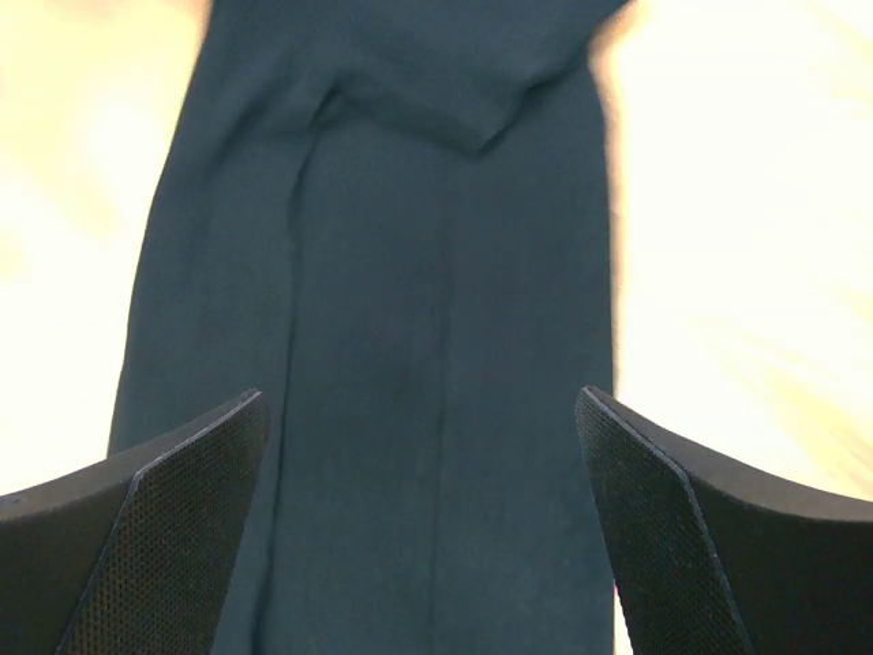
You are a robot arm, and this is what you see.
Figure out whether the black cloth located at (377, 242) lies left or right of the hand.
Left

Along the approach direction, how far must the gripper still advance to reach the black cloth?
~0.170 meters

